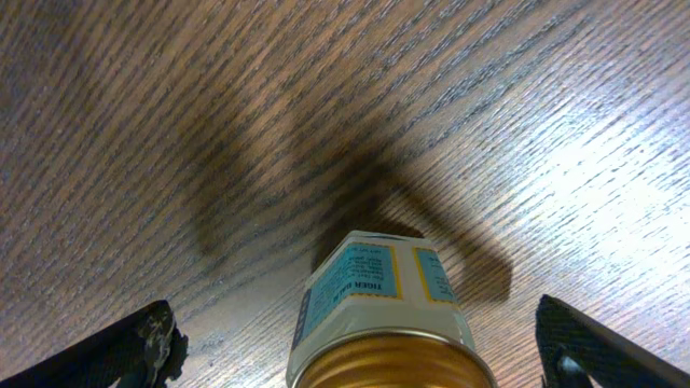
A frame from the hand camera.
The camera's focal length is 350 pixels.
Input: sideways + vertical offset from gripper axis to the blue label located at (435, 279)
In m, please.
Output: right: 0.021; up: 0.020
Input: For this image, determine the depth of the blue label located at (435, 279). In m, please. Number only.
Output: 0.079
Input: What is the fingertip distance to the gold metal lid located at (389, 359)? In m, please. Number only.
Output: 0.039
